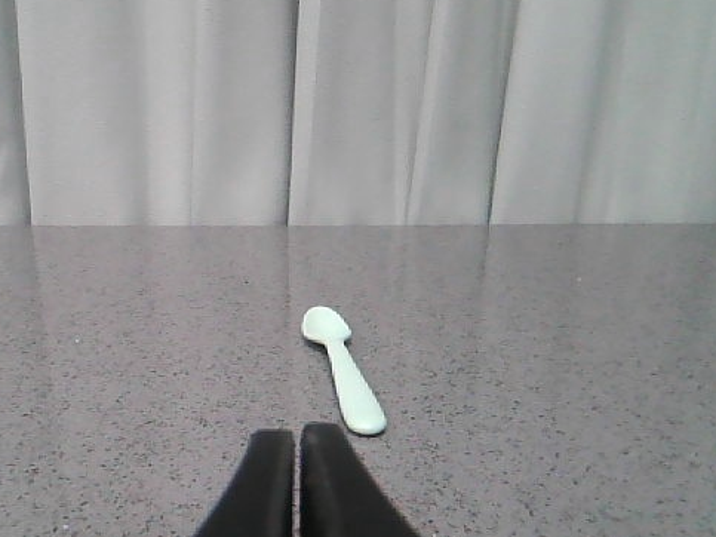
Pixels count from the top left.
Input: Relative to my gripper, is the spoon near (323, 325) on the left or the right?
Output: right
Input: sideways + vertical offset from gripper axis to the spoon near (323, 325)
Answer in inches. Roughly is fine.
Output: right 1; down 5
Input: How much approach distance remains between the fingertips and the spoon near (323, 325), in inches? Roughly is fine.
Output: 14
